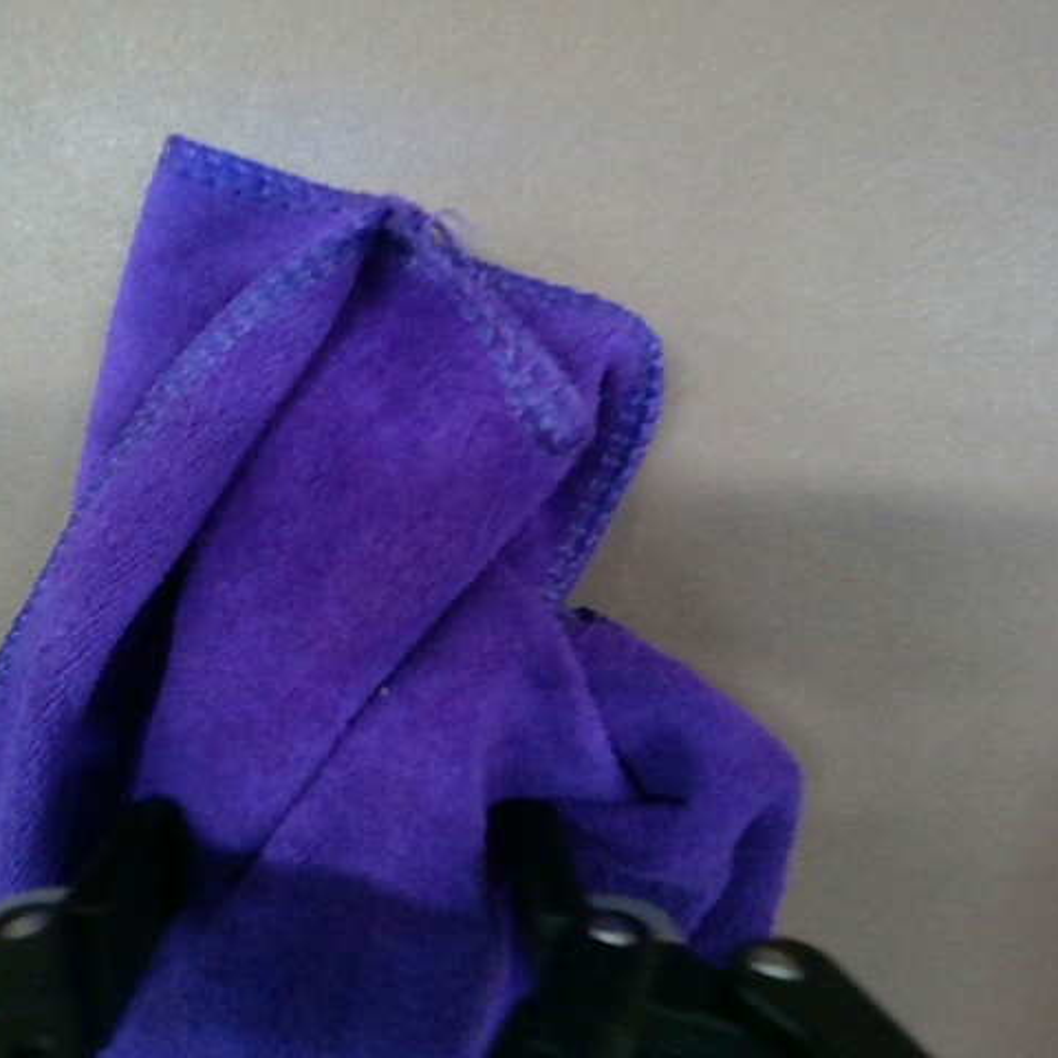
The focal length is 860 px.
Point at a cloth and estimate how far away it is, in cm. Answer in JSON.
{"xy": [353, 640], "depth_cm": 12.4}
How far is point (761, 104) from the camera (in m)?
0.14
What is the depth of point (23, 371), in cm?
15.5
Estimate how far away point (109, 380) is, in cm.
13.9
